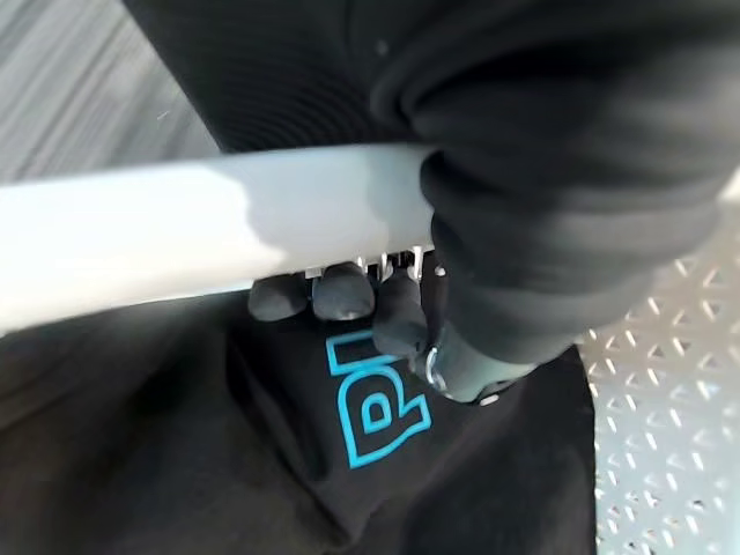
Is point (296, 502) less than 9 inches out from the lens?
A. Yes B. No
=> A
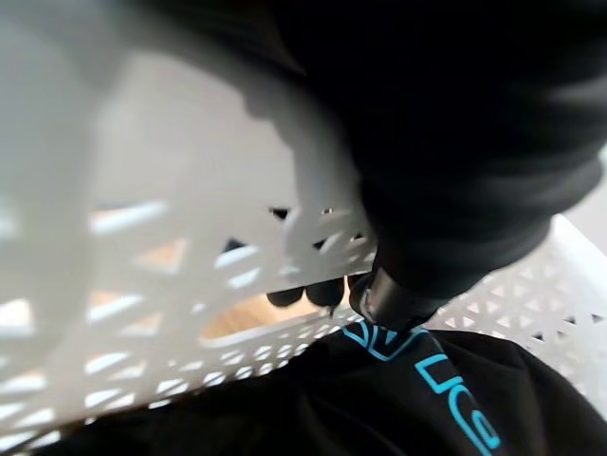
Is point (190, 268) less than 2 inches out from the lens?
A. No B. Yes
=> A
